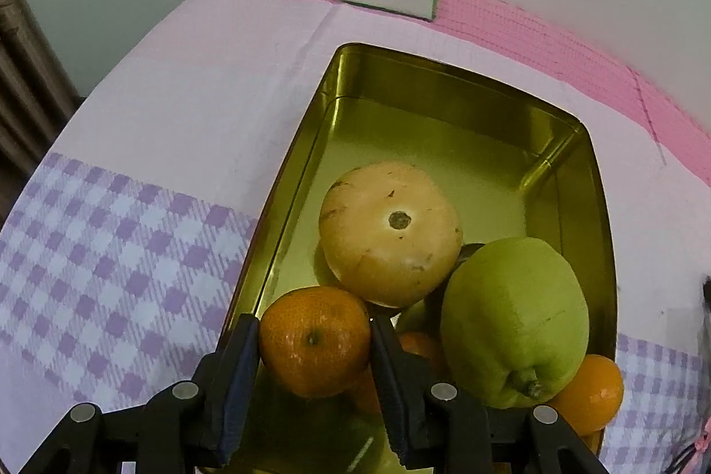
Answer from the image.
If paint floods the photo upward from the bottom, does the tan round fruit near 391,239 stay clear of it longer than the small orange near 315,331? Answer: yes
If a waterline drawn on the image rose steadily from its bottom edge, which of the tan round fruit near 391,239 or the small orange near 315,331 would it reach last? Answer: the tan round fruit
